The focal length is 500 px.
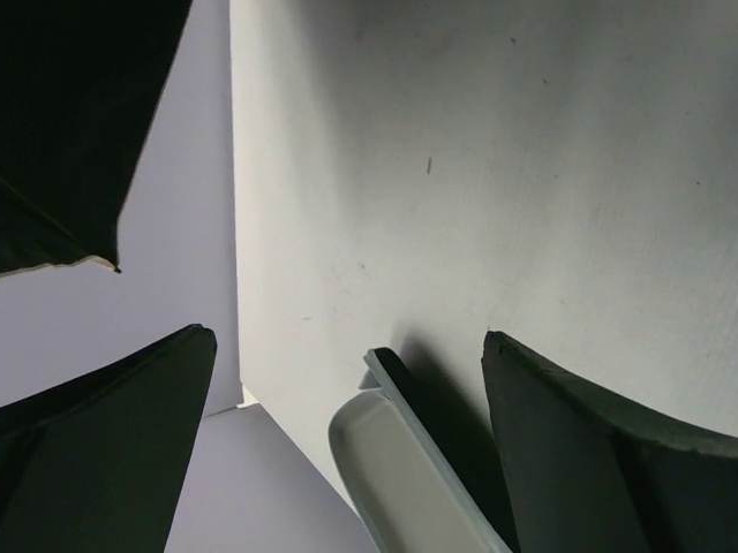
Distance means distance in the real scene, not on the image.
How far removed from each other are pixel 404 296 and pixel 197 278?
0.370m

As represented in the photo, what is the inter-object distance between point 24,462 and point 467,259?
0.306 metres

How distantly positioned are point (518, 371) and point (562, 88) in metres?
0.212

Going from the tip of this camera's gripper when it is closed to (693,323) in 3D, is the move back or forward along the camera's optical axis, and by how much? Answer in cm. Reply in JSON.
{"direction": "forward", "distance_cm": 8.9}

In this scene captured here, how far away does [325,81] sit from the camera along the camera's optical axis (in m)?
0.446

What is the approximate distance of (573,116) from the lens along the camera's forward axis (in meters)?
0.269

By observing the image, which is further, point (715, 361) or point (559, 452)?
point (715, 361)

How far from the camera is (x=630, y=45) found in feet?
0.785

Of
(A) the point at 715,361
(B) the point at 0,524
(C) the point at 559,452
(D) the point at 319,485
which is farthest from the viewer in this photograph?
(D) the point at 319,485

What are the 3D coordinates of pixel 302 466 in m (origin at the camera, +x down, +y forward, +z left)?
(0.262, 0.683, 0.092)

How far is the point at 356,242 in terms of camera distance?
1.490 feet

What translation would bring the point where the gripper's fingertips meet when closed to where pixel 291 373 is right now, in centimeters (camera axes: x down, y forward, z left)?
(10.2, 46.9, 9.0)

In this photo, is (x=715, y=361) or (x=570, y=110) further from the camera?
(x=570, y=110)

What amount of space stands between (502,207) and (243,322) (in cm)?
48.6

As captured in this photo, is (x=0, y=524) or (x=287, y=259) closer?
(x=0, y=524)

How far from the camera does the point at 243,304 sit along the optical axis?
27.57 inches

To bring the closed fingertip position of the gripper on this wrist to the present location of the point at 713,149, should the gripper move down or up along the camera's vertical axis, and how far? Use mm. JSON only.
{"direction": "up", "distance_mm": 75}

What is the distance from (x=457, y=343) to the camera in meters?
0.372

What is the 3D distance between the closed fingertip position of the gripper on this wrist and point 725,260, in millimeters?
184

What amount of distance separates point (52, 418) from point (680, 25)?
0.892 feet

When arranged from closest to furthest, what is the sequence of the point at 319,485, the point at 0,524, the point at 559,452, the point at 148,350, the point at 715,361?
the point at 0,524 → the point at 559,452 → the point at 148,350 → the point at 715,361 → the point at 319,485

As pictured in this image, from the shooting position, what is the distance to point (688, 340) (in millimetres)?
241

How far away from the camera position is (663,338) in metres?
0.251

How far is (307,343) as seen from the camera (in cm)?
56.9

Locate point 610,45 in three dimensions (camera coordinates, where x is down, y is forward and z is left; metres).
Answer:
(-0.114, 0.246, -0.119)

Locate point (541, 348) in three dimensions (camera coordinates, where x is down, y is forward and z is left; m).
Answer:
(0.045, 0.313, -0.108)

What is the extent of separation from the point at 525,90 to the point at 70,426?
0.284 meters
